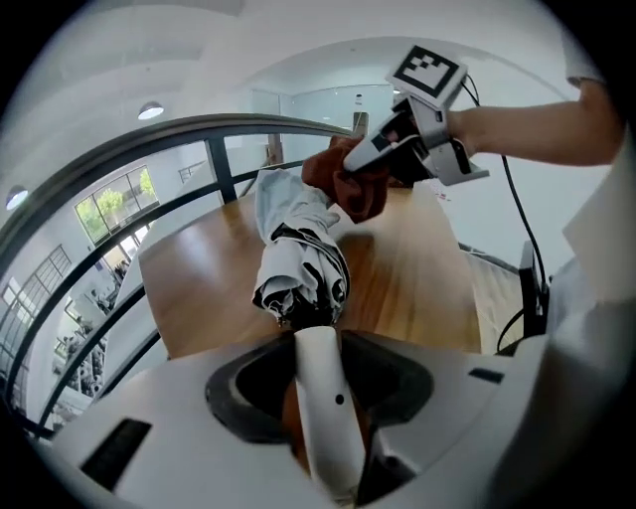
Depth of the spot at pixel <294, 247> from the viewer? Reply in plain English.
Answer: I'd say 11.0cm.
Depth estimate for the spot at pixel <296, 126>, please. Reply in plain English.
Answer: I'd say 62.4cm.
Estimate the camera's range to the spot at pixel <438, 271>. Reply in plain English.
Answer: Maybe 18.3cm.
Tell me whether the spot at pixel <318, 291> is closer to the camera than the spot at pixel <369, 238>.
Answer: yes
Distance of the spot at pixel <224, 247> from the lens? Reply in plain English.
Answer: Approximately 24.0cm.
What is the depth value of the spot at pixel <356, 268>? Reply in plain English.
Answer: 19.6cm from the camera.
